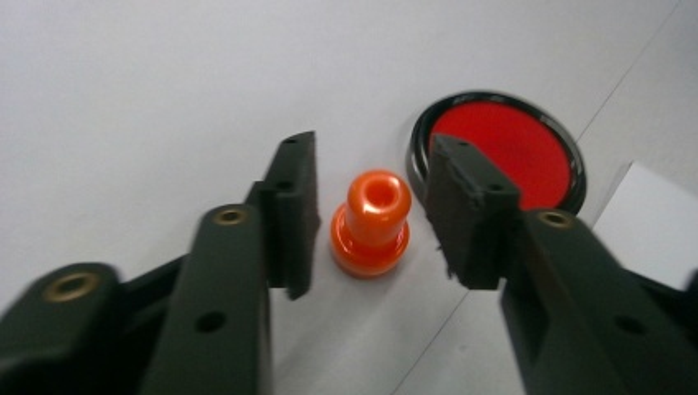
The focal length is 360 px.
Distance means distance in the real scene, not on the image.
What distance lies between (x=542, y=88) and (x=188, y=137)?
16.8cm

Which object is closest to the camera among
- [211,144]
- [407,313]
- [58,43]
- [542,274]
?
[542,274]

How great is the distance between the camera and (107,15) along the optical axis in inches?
7.08

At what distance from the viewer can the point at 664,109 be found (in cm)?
17.7

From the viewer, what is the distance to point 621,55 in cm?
19.6

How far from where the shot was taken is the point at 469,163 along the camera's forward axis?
0.286 feet

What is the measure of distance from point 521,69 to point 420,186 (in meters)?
0.10

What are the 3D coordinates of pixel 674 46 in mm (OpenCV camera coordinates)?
(186, -86, 203)

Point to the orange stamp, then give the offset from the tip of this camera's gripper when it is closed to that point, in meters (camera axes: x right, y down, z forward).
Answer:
[371,223], offset (0.001, 0.012, -0.008)

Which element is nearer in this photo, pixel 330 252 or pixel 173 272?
pixel 173 272

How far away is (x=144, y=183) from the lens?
134 mm

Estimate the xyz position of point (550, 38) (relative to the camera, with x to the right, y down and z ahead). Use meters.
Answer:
(0.113, -0.089, 0.199)

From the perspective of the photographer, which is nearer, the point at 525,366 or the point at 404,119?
the point at 525,366

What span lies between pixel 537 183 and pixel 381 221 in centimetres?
7.1

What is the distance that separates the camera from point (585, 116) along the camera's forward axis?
0.17 metres

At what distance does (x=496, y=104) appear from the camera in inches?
5.95

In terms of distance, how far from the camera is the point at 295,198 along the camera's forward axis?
0.251 feet

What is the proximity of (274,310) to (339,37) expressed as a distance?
140 millimetres
